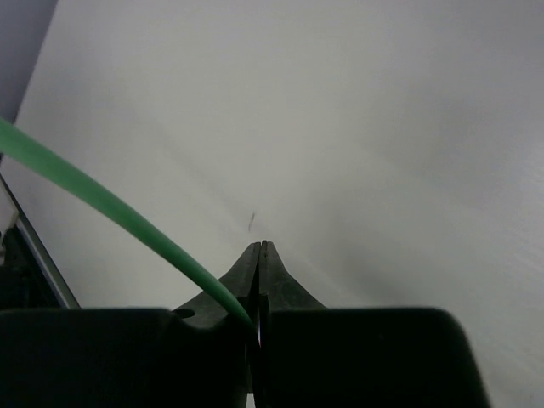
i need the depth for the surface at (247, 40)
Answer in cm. 24.2 centimeters
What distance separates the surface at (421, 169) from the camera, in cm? 16.9 centimeters
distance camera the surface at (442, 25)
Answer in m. 0.170 meters
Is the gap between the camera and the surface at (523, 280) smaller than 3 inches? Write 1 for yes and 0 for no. 0
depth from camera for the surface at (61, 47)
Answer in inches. 16.3 inches
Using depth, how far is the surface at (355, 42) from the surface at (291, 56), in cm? 4.4 centimeters
